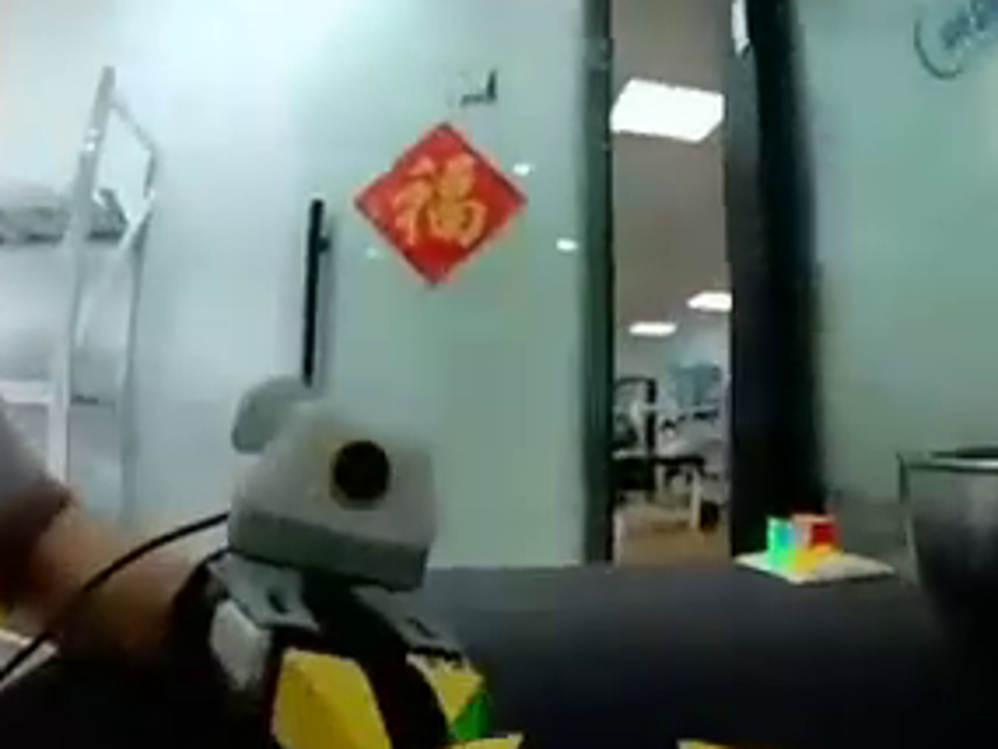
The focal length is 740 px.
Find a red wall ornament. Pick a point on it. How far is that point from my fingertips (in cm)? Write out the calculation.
Where the fingertips would meet: pixel (655, 695), depth: about 12.8 cm
Red wall ornament: pixel (446, 201), depth: about 181.7 cm
Ahead = object depth - fingertip depth = 181.7 - 12.8 = 168.9 cm
Right of the fingertips: about -38.5 cm
Down from the fingertips: about -54.5 cm
Distance = sqrt(ahead^2 + right^2 + down^2) = sqrt(168.9^2 + (-38.5)^2 + (-54.5)^2) = 181.6 cm
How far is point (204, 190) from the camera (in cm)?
177.3
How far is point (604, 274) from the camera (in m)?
1.85
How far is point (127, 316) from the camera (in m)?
1.73
